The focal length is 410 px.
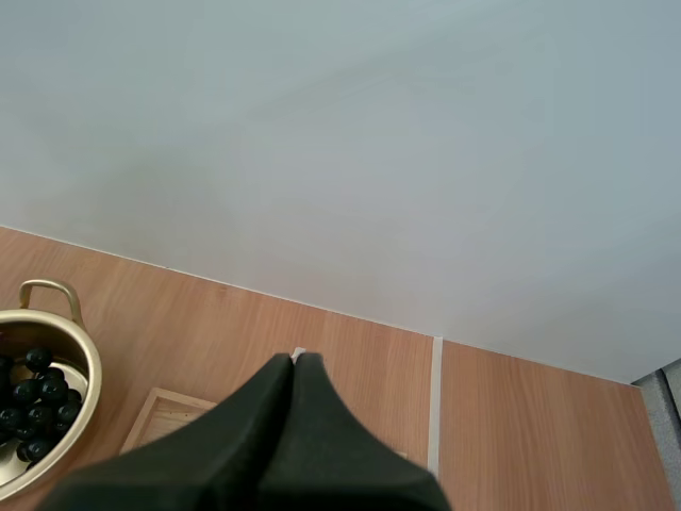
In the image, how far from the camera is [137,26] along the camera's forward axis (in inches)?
10.79

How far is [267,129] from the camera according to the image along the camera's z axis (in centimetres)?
32.1

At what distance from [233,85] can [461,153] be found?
0.570 ft

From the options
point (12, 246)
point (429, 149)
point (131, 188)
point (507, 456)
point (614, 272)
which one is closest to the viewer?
point (429, 149)

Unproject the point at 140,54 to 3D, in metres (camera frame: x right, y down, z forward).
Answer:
(-0.144, -0.146, 0.291)

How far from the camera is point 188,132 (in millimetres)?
338

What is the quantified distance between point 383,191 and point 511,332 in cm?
25.3

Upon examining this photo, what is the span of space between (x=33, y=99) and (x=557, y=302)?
0.517 meters

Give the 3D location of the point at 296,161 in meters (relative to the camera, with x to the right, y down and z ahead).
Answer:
(-0.039, -0.081, 0.341)

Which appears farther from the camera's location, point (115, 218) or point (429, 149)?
point (115, 218)

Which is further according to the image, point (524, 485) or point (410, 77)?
point (524, 485)

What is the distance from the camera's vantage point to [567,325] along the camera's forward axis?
44.7 centimetres

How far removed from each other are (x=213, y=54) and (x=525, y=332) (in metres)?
0.421

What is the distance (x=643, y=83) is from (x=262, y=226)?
320 millimetres

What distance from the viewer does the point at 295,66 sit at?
0.906 feet

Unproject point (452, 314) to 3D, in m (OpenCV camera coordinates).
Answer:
(0.126, 0.063, 0.473)

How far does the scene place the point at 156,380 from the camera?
0.433 m

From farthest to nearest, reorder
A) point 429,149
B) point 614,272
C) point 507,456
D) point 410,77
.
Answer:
point 507,456 → point 614,272 → point 429,149 → point 410,77

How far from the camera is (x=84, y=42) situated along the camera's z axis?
0.292 metres

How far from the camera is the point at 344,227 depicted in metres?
0.393

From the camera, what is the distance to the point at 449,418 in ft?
1.504

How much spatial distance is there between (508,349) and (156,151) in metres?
0.450

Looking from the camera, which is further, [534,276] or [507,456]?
[507,456]
